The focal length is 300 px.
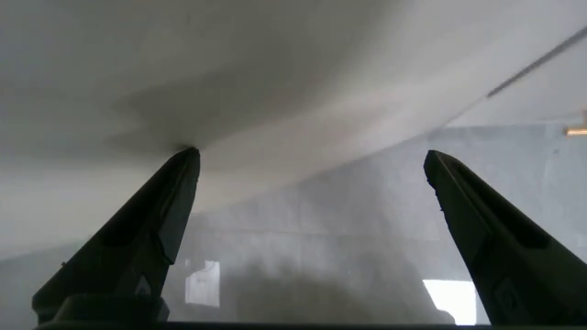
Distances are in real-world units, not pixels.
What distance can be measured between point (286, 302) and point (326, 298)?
10.1cm

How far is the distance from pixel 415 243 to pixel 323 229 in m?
0.206

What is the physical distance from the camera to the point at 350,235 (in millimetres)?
688

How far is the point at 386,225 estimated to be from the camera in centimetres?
66.9

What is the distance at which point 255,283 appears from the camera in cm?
76.0

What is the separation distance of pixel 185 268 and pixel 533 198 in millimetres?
832

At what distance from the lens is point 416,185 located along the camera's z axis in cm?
65.0

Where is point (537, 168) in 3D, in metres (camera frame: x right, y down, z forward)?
(0.493, 0.008, 0.597)

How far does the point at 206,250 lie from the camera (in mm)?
787

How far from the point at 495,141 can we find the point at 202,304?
81.1 centimetres

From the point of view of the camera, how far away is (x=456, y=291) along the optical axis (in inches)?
25.27

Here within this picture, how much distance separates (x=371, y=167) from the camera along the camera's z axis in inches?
26.38

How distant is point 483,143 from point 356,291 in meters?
0.428

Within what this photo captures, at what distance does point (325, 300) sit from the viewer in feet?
2.342

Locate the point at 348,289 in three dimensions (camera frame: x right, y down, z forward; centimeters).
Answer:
(13.2, 29.2, 69.7)

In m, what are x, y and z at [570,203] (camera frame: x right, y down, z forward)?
(0.552, 0.077, 0.589)

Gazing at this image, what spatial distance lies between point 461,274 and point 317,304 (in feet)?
1.079

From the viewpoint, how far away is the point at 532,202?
0.604 meters
